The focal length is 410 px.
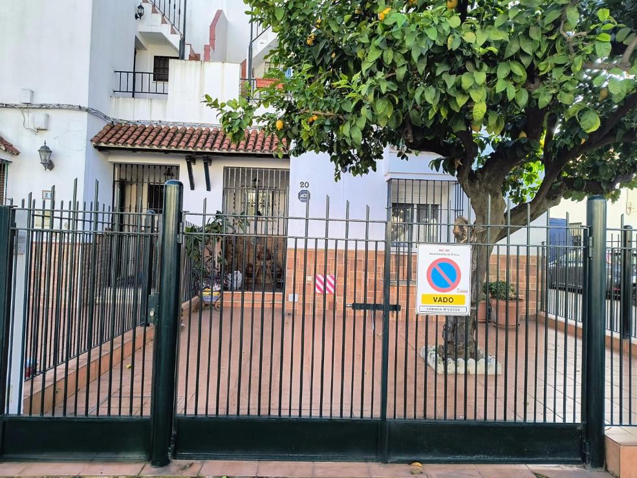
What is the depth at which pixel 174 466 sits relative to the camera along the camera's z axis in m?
3.43

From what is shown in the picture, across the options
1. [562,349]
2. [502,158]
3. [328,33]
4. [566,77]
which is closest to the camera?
[566,77]

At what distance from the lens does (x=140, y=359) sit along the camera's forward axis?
6.00 meters

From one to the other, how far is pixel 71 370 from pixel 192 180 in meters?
6.34

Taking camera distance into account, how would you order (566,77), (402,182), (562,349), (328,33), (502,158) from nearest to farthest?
1. (566,77)
2. (328,33)
3. (502,158)
4. (562,349)
5. (402,182)

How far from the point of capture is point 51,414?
3650 mm

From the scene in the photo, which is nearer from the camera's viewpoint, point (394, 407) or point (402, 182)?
point (394, 407)

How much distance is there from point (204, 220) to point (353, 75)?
100.0 inches

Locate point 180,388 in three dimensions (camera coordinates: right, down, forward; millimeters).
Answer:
(-1702, 1837, 5045)

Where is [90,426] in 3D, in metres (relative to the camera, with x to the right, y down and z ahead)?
(-1.93, 1.59, 3.48)

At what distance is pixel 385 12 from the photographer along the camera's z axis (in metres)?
3.89

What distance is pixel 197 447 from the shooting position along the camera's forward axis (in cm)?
354

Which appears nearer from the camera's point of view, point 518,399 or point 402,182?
point 518,399

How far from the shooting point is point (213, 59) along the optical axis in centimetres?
1204

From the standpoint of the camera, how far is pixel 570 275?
15.4ft

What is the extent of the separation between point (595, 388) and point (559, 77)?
2.77 m

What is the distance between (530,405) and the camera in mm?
4711

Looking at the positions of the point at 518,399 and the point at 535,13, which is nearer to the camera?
the point at 535,13

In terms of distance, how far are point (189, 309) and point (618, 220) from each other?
72.6 feet

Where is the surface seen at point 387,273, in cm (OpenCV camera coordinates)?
(64, 31, 374)

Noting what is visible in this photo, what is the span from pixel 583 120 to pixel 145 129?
31.0 ft

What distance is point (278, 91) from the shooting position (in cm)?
515

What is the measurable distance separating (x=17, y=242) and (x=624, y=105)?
6.36 meters
